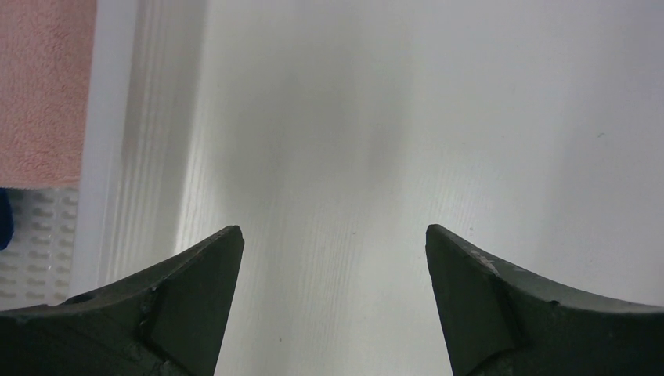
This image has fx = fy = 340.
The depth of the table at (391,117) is 28.2 centimetres.
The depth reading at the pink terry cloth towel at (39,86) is 15.2 centimetres.
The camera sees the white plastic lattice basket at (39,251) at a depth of 22.2 centimetres.
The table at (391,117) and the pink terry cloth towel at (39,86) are 22.3 centimetres apart.
